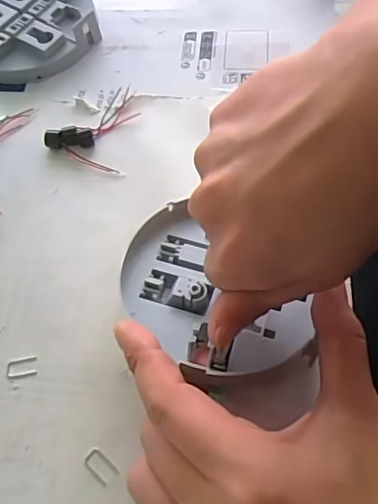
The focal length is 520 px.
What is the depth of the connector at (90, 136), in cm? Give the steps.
Edge pixels: (127, 87), (103, 172)
Real size ≈ 5.9 cm
Size in pixels = √((127 − 103)² + (172 − 87)²) = 88 px
Distance from the camera = focal length × real size ÷ size in pixels = 520 × 5.9 ÷ 88 = 34.9 cm
